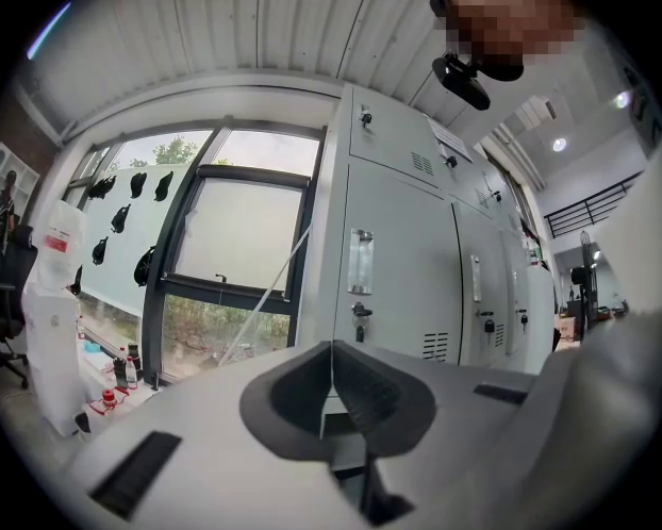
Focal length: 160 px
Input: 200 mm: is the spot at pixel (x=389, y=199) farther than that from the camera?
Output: yes
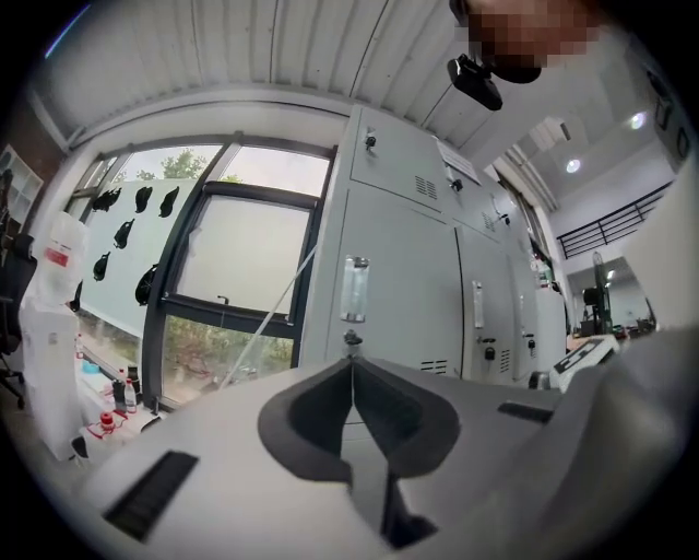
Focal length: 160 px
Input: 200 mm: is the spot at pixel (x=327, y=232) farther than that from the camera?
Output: yes
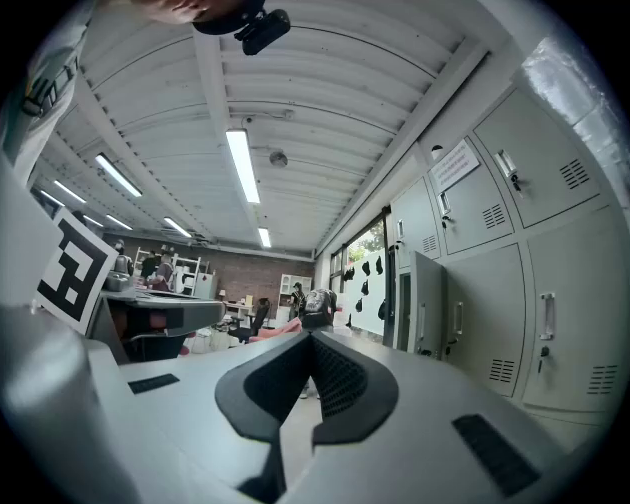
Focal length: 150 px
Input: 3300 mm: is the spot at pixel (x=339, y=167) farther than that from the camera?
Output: no
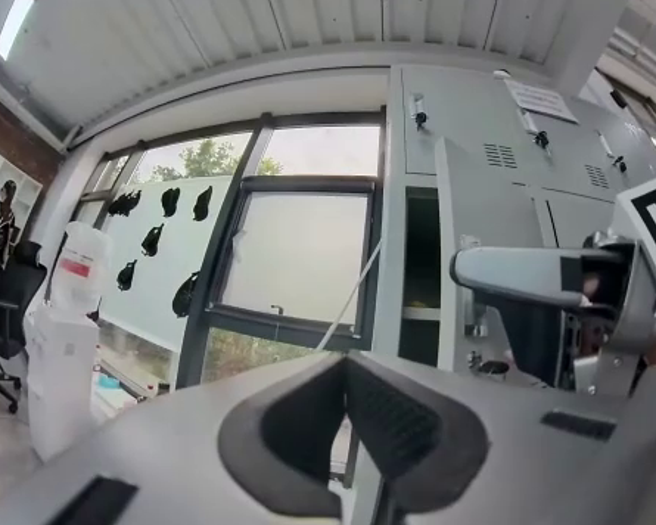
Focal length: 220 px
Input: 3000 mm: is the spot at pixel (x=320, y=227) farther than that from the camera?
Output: no
